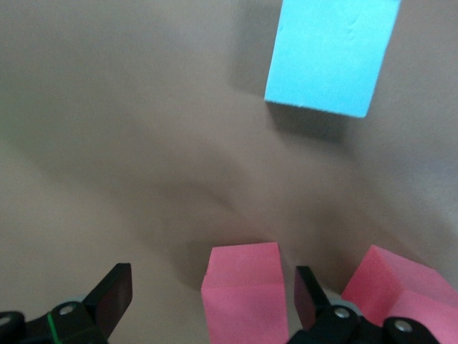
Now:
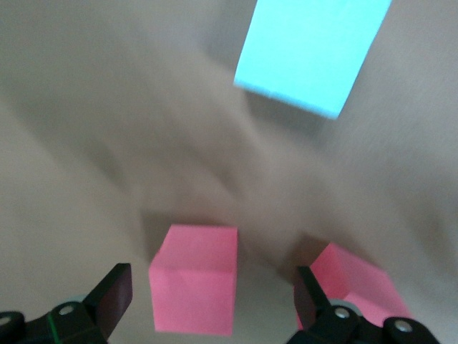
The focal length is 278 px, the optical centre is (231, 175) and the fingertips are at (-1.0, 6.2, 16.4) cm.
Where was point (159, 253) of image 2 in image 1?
[207, 274]
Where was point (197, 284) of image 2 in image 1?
[248, 299]
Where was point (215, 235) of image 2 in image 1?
[257, 251]
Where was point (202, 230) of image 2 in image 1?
[244, 248]
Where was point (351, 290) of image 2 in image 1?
[404, 288]
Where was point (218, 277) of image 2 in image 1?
[268, 290]
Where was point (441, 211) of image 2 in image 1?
out of view
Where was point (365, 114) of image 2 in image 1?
[387, 114]
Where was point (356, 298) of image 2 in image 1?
[410, 295]
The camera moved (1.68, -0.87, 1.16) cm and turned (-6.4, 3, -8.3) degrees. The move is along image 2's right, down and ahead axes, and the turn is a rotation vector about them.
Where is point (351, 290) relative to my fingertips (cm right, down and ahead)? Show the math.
Match in image 1: (404, 288)
Lens distortion: small
Without the rotation = (404, 288) rotated by (6.4, -3, 8.3) degrees = (363, 272)
Disparity in y = 272 - 290 = -18 px
Pixels from centre = 272 - 175 = 97 px
Depth = (focal length * move down - pixels from centre * move ahead) / disparity = (278 * (-0.87) - 97 * 1.16) / (-18) = (-241.86 - 112.52) / (-18) = -354.38 / (-18) = 19.7 cm
Right of the camera: about 8.6 cm
Down from the camera: about 8.3 cm
Offset = (right, down, depth) - fingertips = (8.6, 8.3, 19.7) - (-1.0, 6.2, 16.4) = (9.6, 2.1, 3.3) cm
Would the fingertips close on that exact spot? no
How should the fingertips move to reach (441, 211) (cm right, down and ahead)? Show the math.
Match in image 1: out of view, so can't triangulate
Estimated depth: about 21.7 cm
Right of the camera: about 16.6 cm
Down from the camera: about 2.9 cm
Offset = (right, down, depth) - fingertips = (16.6, 2.9, 21.7) - (-1.0, 6.2, 16.4) = (17.6, -3.3, 5.3) cm
Would the fingertips close on that exact spot? no
